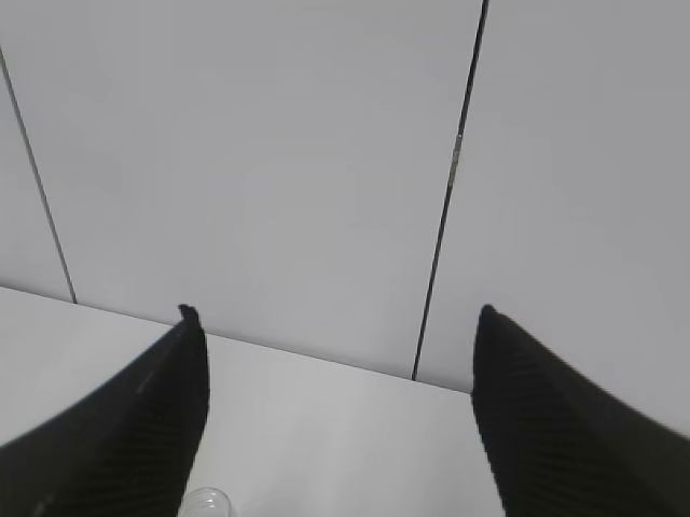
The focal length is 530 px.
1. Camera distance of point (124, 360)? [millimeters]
564 mm from the camera.
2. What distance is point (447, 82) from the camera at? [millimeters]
About 376 mm.
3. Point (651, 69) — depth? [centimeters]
34.0 cm from the camera.
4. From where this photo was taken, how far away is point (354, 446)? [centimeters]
Its depth is about 48.8 cm.
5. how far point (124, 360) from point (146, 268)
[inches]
roughly 3.9 in
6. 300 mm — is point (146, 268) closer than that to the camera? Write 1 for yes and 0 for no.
0
